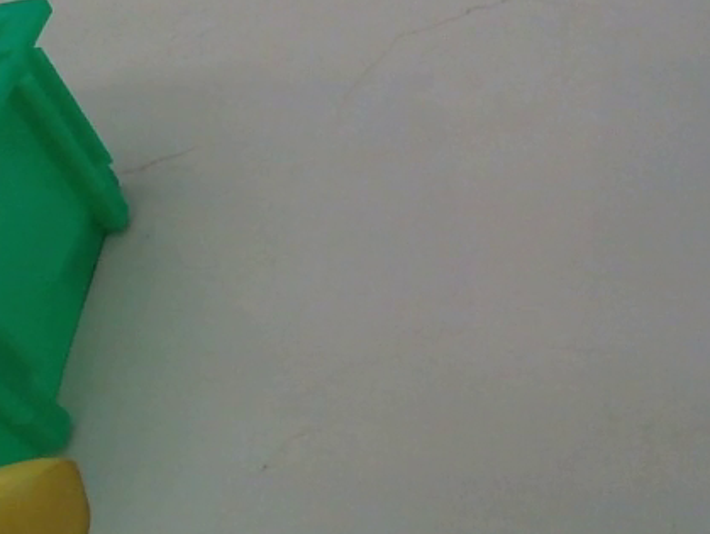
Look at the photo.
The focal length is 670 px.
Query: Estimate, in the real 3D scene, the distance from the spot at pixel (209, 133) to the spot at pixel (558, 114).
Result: around 149 millimetres
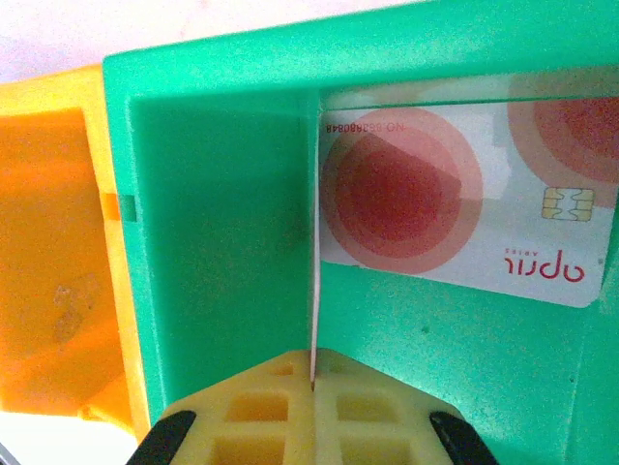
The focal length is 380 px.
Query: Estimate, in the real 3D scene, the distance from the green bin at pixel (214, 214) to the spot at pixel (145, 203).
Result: around 21 millimetres
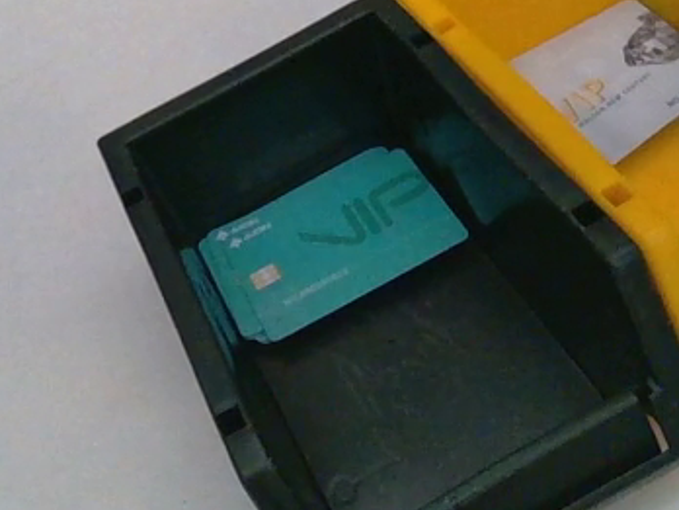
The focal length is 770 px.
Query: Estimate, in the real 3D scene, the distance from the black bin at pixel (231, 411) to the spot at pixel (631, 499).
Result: around 131 millimetres
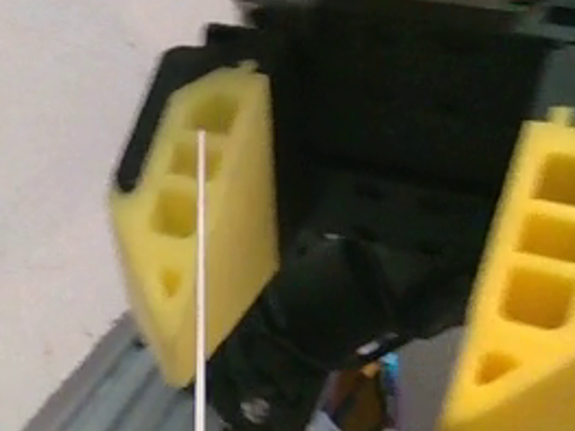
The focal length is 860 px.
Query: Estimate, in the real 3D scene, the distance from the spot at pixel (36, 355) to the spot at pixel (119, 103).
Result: around 189 millimetres
